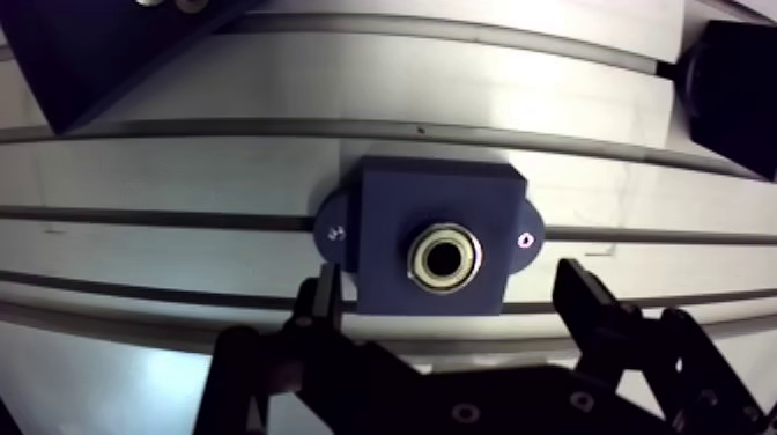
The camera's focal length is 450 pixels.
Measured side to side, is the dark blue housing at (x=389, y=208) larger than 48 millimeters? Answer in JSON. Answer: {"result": true}
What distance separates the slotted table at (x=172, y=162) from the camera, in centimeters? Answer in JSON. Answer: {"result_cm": 20.9}
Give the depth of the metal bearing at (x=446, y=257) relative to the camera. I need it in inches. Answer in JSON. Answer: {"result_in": 7.9}
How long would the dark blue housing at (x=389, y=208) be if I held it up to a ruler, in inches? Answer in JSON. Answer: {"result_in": 4.6}
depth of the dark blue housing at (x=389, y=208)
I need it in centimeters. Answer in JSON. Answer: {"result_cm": 19.5}
